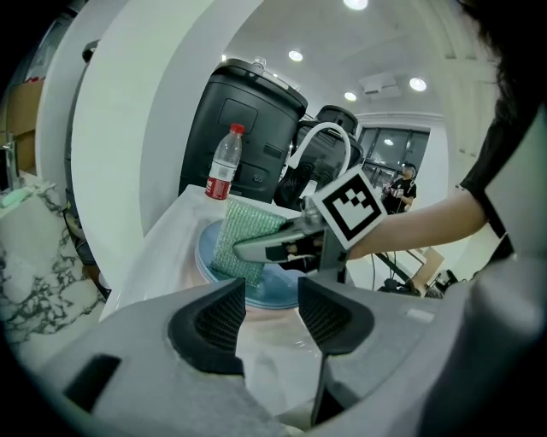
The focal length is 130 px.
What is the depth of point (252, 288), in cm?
18.9
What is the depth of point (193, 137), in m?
0.465
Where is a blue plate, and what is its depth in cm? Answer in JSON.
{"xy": [276, 292], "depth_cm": 19.7}
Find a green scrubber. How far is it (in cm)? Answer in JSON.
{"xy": [245, 222], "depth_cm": 17.8}
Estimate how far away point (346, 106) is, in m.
4.316
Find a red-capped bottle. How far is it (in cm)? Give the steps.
Position in the image: (226, 158)
Endpoints: (213, 157), (238, 165)
Apparent size = √((238 − 213)² + (165 − 157)²) = 26 px
True size ≈ 6.2 cm
Depth = focal length × true size ÷ apparent size = 130 × 6.2 ÷ 26 = 31.0 cm
